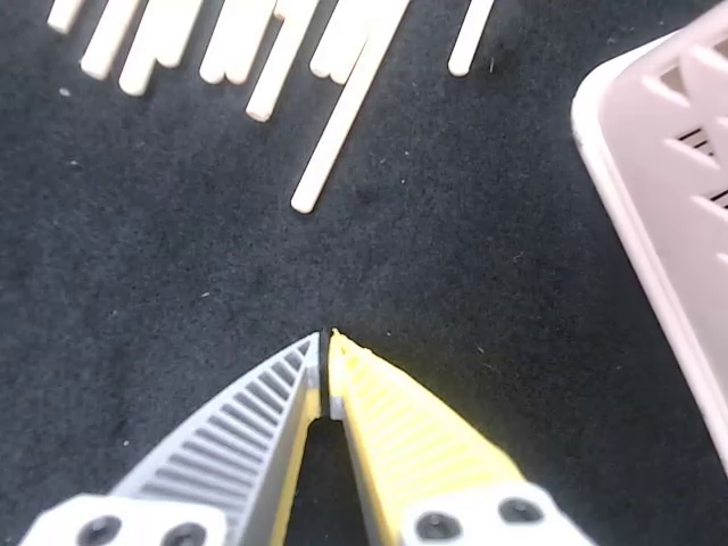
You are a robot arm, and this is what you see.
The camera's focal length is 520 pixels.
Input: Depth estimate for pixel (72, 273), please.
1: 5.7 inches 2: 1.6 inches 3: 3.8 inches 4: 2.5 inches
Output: 1: 5.7 inches
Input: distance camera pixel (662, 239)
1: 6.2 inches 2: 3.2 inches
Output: 1: 6.2 inches
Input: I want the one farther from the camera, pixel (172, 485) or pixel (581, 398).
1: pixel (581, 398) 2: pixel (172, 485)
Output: 1: pixel (581, 398)
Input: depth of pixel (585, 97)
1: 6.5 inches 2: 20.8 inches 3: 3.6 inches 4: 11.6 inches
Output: 1: 6.5 inches
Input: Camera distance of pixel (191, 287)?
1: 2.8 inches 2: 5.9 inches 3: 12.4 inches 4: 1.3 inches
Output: 2: 5.9 inches
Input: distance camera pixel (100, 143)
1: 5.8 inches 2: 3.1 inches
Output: 1: 5.8 inches
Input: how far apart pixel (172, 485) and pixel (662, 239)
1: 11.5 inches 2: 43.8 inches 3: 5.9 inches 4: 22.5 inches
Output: 3: 5.9 inches
